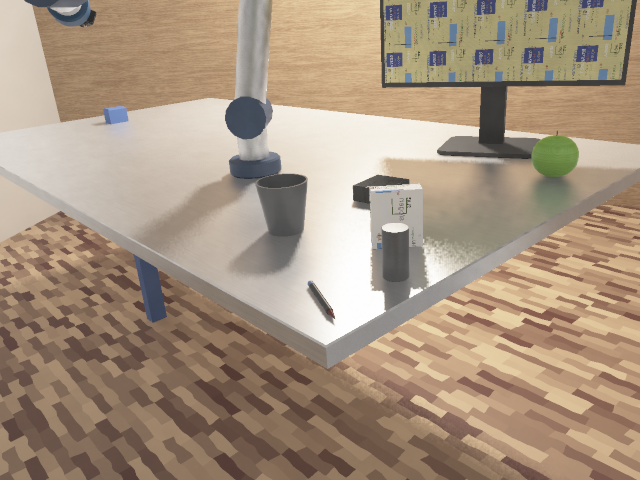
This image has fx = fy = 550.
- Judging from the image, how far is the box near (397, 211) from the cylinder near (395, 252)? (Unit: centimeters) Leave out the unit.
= 11.0
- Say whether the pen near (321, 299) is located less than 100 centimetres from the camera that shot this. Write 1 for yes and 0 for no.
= 1
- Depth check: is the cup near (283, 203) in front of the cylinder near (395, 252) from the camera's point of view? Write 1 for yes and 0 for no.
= 0
